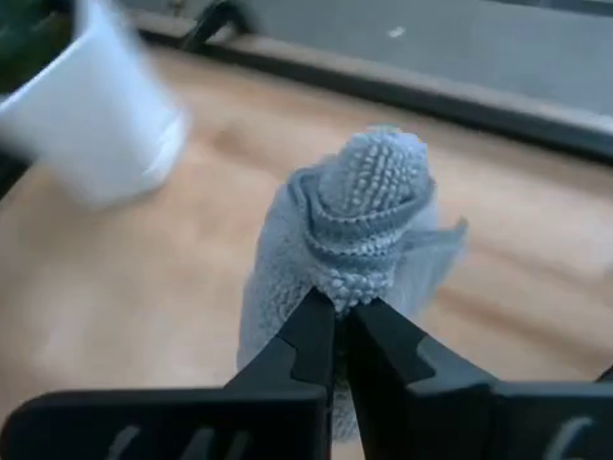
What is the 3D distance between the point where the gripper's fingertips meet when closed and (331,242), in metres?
0.020

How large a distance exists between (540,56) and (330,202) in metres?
0.360

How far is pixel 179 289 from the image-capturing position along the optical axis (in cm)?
33.0

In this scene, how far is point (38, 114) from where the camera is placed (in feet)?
0.929

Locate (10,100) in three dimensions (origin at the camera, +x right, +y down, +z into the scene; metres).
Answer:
(-0.193, -0.085, 0.264)

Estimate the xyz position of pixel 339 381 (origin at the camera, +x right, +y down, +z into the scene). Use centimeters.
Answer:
(0.7, 3.5, 9.4)

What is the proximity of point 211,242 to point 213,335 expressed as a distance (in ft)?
0.261

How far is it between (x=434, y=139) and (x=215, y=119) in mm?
212

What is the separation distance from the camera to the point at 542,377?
9.75 inches

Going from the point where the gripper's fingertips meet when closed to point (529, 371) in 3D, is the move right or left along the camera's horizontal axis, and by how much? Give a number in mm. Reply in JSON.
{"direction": "right", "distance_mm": 126}

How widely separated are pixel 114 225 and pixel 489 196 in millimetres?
322

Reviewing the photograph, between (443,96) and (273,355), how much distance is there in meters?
0.344

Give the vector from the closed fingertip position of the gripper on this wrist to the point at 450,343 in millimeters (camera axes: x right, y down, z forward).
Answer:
(84, 55, 159)

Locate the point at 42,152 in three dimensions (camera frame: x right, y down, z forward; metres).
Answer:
(-0.202, -0.059, 0.311)

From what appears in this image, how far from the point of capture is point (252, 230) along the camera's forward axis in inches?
13.42

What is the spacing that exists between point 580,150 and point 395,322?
0.306 meters

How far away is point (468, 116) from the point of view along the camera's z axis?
341 mm

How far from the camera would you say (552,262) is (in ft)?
0.909

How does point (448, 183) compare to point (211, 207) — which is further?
point (211, 207)

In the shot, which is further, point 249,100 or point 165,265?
point 249,100

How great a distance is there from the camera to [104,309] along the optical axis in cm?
33.7

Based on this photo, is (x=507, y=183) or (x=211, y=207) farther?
(x=211, y=207)

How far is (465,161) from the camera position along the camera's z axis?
1.075 feet

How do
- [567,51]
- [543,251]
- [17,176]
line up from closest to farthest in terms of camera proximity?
1. [543,251]
2. [567,51]
3. [17,176]

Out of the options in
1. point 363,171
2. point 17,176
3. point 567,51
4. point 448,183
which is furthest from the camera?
point 17,176

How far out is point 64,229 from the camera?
388mm

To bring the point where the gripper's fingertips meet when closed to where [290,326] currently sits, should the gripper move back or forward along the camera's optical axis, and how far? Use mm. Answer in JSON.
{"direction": "back", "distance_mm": 31}
